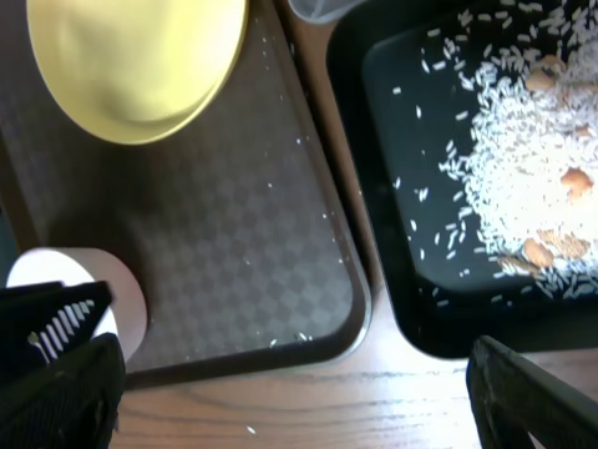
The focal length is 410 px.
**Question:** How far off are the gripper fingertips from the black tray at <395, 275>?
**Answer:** 0.149 metres.

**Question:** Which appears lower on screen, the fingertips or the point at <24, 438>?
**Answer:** The point at <24, 438>.

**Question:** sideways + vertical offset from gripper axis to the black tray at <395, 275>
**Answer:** Right: 0.059 metres, then down: 0.052 metres.

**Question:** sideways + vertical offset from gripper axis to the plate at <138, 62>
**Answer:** Left: 0.112 metres, then up: 0.055 metres.

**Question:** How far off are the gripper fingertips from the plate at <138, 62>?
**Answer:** 0.273 metres.

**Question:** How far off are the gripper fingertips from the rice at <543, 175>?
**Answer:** 0.188 metres.

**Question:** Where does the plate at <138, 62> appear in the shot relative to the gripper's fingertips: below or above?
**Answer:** Above.

